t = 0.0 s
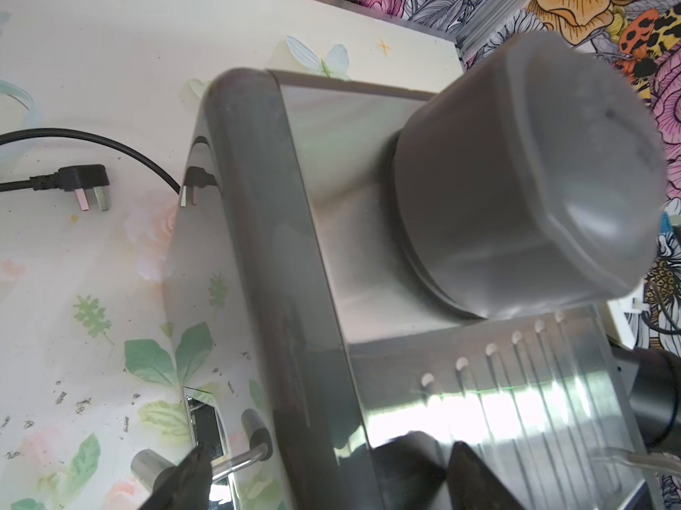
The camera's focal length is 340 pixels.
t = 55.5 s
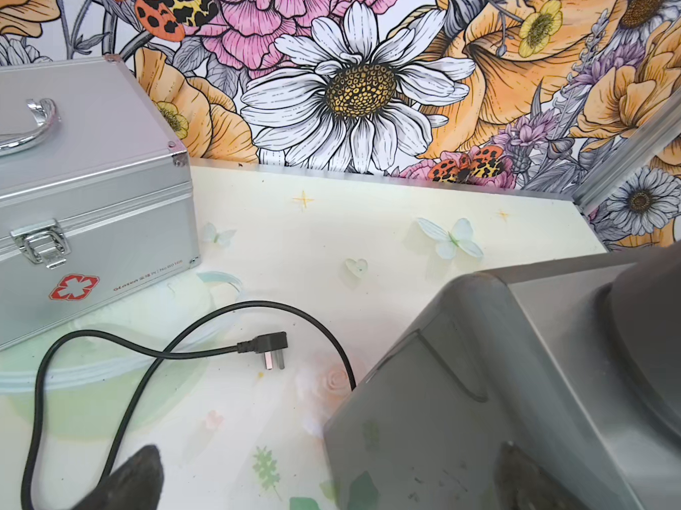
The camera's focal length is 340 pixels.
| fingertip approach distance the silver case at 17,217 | 6.9 inches. |
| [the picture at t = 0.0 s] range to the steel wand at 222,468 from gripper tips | 2.3 inches. |
